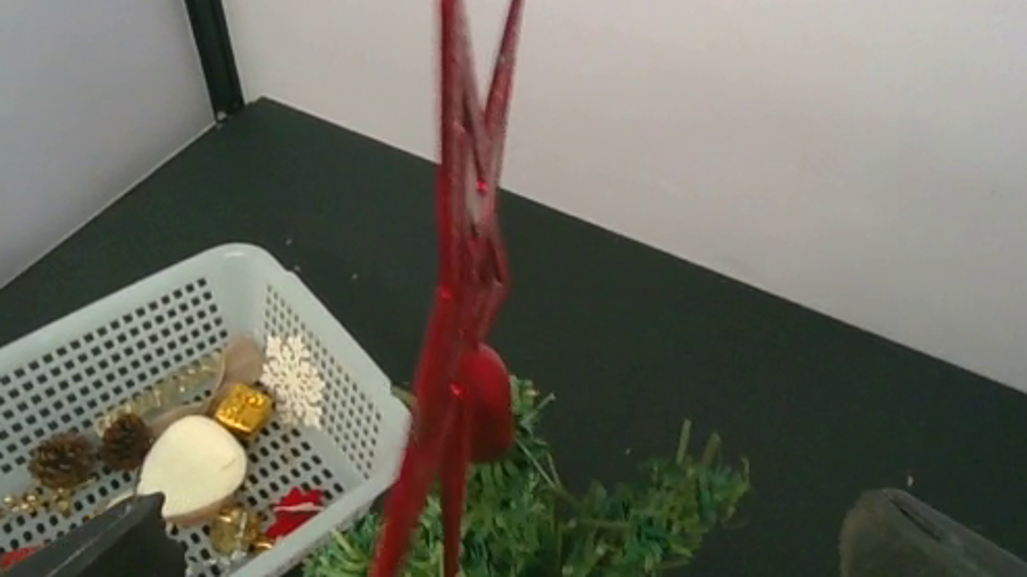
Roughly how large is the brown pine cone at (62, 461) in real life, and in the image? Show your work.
Physical size ~ 4.0 cm
Opposite edges: (62, 434), (62, 488)
Size in the image = 488 - 434 = 54 px
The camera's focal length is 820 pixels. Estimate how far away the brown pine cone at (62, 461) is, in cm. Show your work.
Depth = focal length * physical size / size in the image = 820 * 4.0 / 54 = 60.7 cm
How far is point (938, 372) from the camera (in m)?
0.72
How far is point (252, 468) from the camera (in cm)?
63.5
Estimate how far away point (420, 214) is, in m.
0.85
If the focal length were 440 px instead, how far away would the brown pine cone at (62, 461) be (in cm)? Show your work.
Depth = focal length * physical size / size in the image = 440 * 4.0 / 54 = 32.6 cm
